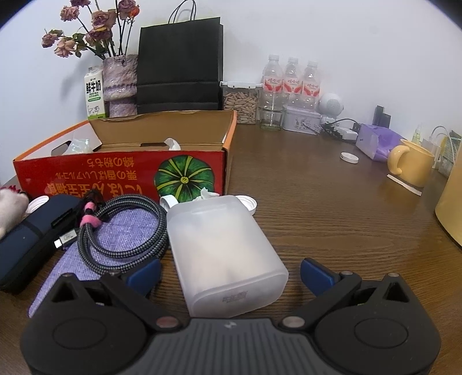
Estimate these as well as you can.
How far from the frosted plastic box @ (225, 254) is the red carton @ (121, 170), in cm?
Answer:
14.7 cm
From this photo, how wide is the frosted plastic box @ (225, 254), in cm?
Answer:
5.6 cm
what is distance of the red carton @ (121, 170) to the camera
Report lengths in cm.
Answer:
19.4 cm
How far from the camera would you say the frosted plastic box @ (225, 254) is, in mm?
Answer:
118 mm
